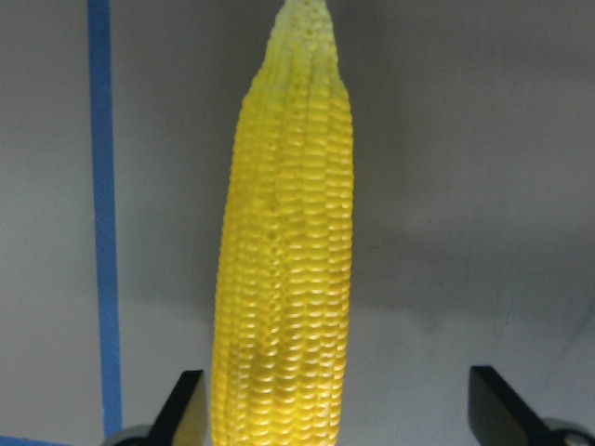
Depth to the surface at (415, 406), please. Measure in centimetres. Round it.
About 19 centimetres.
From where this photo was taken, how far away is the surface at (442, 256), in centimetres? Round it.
About 18 centimetres.
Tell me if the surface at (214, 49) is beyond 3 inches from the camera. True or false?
True.
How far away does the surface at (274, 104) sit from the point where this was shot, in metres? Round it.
About 0.14 metres.
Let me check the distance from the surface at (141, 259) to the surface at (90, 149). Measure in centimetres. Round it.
About 5 centimetres.
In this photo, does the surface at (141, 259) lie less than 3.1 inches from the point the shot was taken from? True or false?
False.
